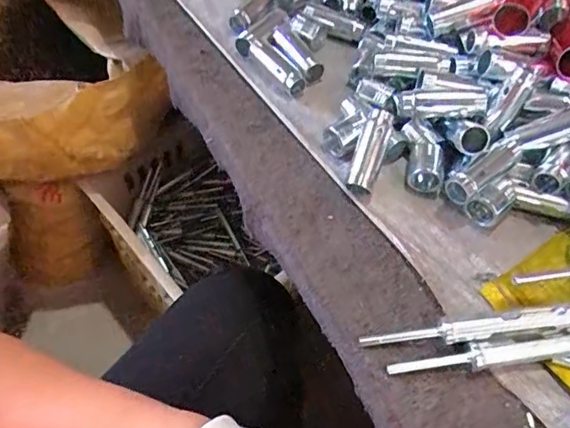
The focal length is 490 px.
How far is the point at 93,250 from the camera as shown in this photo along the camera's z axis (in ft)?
3.159

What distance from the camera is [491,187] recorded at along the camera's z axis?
0.395 m

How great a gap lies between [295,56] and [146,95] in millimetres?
264

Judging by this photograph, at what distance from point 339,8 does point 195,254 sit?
48.8 centimetres

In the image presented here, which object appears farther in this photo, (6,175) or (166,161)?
(166,161)

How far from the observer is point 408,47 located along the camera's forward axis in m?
0.469

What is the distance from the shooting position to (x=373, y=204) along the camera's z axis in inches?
16.16

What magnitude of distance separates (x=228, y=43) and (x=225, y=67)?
0.039 meters

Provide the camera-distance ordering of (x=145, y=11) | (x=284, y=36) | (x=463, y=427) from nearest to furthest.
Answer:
1. (x=463, y=427)
2. (x=284, y=36)
3. (x=145, y=11)

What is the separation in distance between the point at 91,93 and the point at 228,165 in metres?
0.332

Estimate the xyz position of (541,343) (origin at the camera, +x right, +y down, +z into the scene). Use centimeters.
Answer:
(17.2, 8.6, 32.6)

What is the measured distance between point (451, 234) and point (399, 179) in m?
0.068

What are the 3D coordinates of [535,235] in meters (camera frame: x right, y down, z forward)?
(0.207, 0.018, 0.403)

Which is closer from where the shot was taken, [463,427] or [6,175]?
[463,427]

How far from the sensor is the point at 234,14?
0.519 metres

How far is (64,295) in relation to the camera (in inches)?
39.67

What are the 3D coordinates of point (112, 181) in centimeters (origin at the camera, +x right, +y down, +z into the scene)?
(-30.8, -5.8, 86.7)

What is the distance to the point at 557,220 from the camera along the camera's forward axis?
0.408 meters

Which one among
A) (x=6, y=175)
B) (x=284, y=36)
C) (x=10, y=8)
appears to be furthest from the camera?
(x=10, y=8)

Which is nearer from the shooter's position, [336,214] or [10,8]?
[336,214]

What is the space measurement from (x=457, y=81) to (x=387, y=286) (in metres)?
0.207

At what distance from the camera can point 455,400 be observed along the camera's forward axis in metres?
0.319

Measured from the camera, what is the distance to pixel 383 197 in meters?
0.416
